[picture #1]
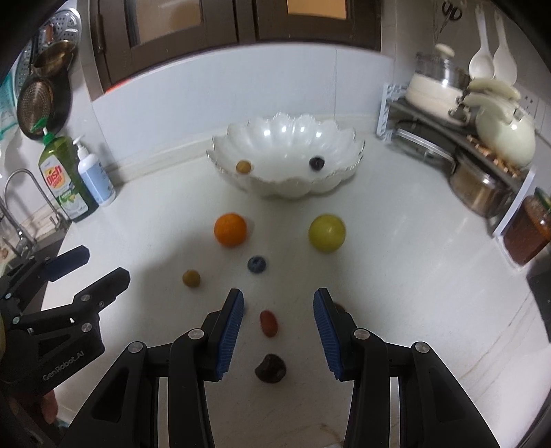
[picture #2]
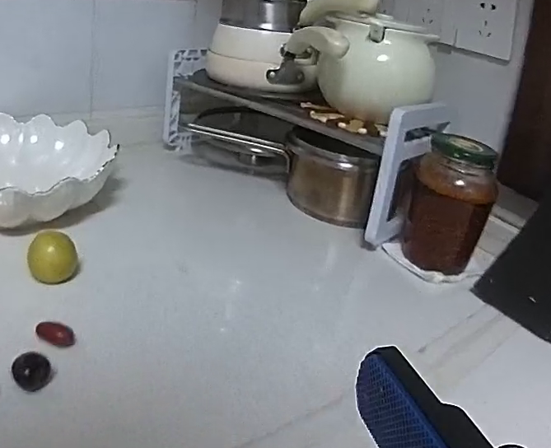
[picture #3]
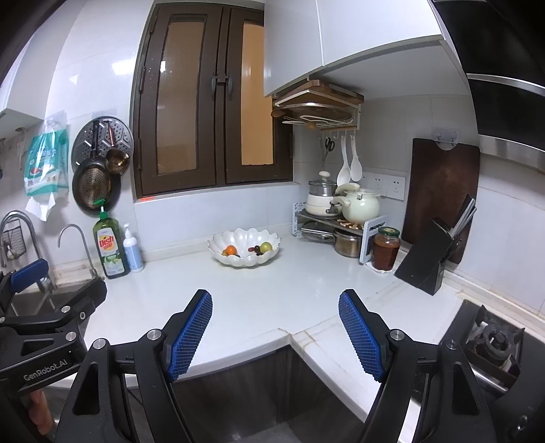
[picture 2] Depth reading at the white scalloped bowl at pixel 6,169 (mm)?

619 mm

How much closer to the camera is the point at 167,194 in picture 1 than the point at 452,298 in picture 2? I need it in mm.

149 mm

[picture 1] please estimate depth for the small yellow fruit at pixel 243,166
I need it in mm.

374 mm

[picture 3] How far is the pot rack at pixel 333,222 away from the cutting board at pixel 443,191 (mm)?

454 mm

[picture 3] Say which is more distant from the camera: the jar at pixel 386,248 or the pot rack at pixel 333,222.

The pot rack

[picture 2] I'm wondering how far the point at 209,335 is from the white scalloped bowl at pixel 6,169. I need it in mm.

408 mm

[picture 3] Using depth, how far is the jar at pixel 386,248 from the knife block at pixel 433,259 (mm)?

181 mm

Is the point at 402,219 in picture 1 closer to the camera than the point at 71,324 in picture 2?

Yes

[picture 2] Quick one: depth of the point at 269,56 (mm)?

668 mm

